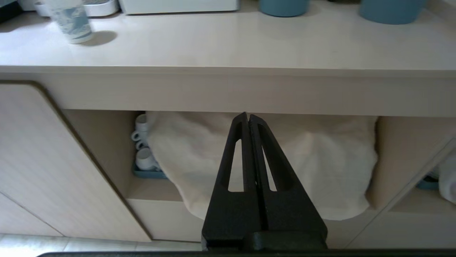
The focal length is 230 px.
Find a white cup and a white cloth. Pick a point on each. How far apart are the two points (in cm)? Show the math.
White cup: at (146, 162), depth ≈ 77.8 cm
White cloth: at (326, 142), depth ≈ 65.6 cm
Difference in the image plane ≈ 55.8 cm
Depth difference = 77.8 − 65.6 = 12.2 cm
Total distance = √(difference in the image plane² + depth difference²) = √(55.8² + 12.2²) = 57.1 cm
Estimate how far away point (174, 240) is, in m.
1.01
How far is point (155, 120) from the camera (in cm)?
75.0
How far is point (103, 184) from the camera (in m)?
0.67
